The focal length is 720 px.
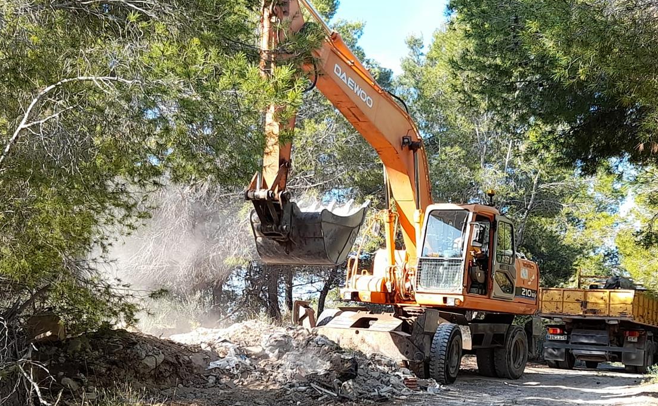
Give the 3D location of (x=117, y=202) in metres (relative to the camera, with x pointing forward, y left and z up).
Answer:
(7.01, 2.05, 0.01)

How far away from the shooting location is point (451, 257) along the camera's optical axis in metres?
12.0

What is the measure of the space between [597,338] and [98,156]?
14.0 meters

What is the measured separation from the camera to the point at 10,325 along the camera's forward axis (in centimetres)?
625

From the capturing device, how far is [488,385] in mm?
12310

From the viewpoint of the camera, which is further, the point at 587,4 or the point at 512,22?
the point at 512,22

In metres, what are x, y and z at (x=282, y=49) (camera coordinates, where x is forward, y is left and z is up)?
(6.35, 0.41, 1.35)

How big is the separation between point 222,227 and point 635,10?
15.2m

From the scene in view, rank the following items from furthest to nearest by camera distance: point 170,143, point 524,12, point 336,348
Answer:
point 336,348
point 524,12
point 170,143

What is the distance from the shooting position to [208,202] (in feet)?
66.3

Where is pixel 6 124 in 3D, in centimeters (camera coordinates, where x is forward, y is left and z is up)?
(628, 279, 68)

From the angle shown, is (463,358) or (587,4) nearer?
(587,4)

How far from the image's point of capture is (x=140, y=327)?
1480 cm

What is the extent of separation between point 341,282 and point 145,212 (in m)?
17.3

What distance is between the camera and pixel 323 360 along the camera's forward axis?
10434 mm

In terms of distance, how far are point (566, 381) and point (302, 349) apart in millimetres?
6366

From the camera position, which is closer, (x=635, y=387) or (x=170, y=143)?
(x=170, y=143)

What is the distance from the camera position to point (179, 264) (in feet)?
66.0

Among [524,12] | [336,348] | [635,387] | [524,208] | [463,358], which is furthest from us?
[524,208]

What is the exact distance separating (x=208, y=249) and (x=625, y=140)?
13.4 meters

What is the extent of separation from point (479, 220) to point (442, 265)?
1079 mm

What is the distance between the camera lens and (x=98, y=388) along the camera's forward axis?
827 cm

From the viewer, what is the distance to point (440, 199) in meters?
23.5
